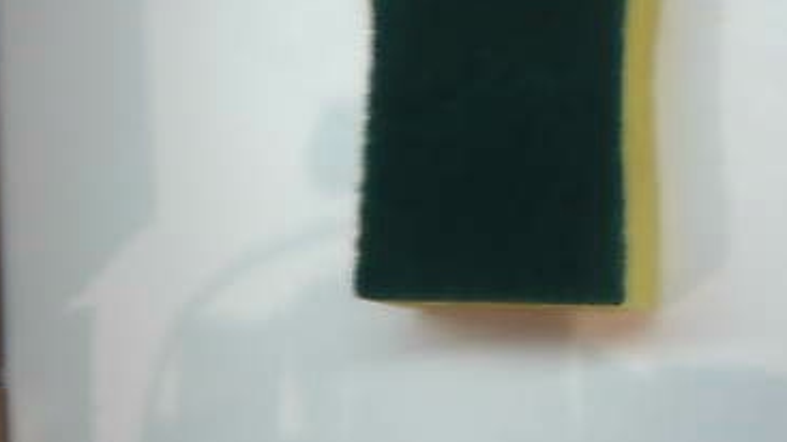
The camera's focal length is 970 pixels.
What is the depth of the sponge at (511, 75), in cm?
24.3
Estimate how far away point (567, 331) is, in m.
0.251
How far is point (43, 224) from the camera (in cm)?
35.8
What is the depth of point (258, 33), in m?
0.313
